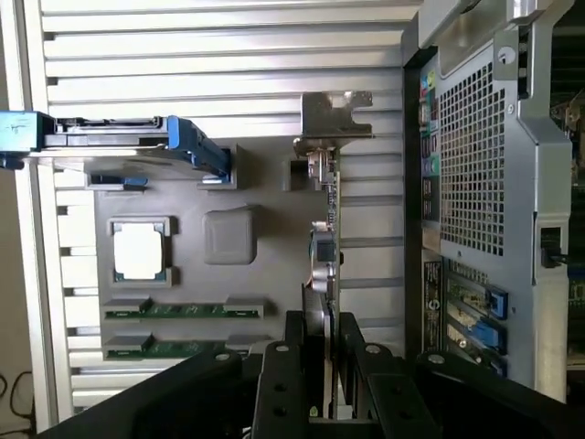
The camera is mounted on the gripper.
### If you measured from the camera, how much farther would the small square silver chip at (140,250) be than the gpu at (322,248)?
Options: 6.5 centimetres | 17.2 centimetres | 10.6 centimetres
17.2 centimetres

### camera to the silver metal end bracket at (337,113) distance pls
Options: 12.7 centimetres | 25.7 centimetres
12.7 centimetres

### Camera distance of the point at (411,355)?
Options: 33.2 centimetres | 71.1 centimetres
33.2 centimetres

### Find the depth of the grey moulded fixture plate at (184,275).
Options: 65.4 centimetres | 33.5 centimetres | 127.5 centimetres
33.5 centimetres

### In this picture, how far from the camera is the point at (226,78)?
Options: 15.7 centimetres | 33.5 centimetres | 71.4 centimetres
33.5 centimetres

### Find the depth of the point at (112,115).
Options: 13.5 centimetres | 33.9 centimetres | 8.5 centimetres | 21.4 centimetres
33.9 centimetres

